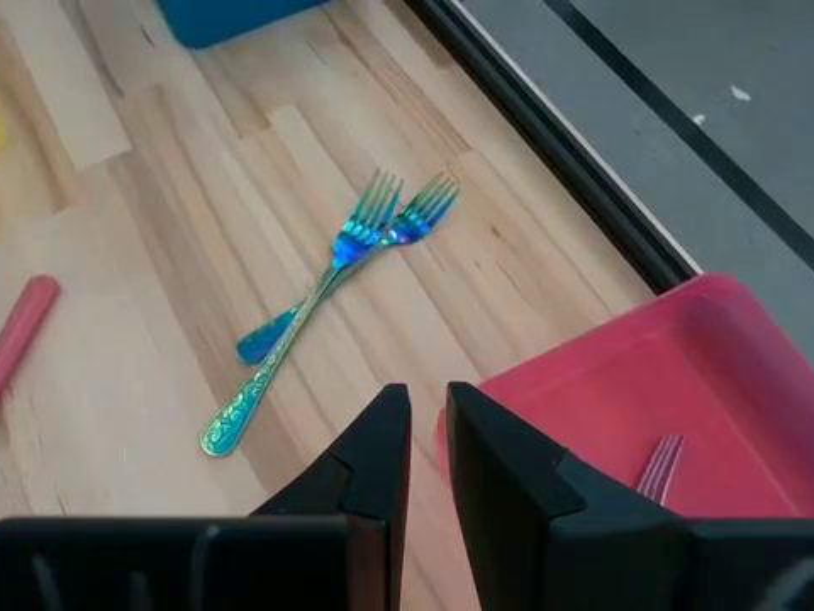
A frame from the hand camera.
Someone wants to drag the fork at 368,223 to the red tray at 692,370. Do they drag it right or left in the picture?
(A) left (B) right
(B) right
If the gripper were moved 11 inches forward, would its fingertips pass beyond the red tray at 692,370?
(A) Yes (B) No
(A) Yes
